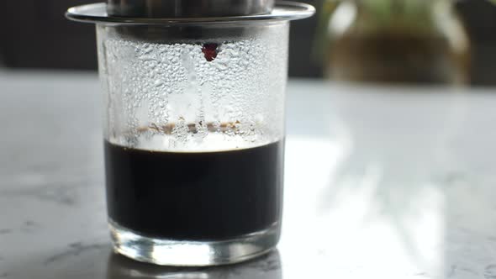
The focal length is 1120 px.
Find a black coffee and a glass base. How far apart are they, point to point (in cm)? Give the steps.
Black coffee: pixel (195, 191), depth ≈ 40.7 cm
Glass base: pixel (192, 247), depth ≈ 41.2 cm
Offset across the image ≈ 2.1 cm
Depth offset = 41.2 − 40.7 = 0.5 cm
Distance = √(offset across the image² + depth offset²) = √(2.1² + 0.5²) = 2.2 cm
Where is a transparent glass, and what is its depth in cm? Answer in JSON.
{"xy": [194, 139], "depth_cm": 41.1}
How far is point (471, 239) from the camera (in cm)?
45.7
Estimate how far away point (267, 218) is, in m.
0.43
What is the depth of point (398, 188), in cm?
53.3
